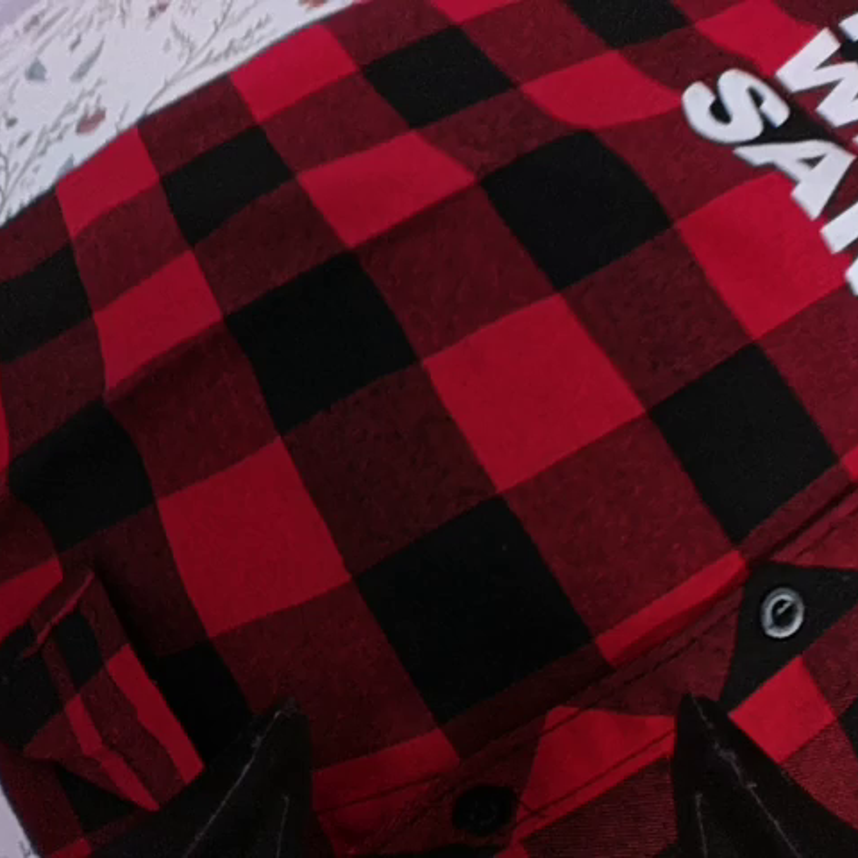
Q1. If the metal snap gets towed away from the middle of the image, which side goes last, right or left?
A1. left

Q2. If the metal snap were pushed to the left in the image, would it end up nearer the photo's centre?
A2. yes

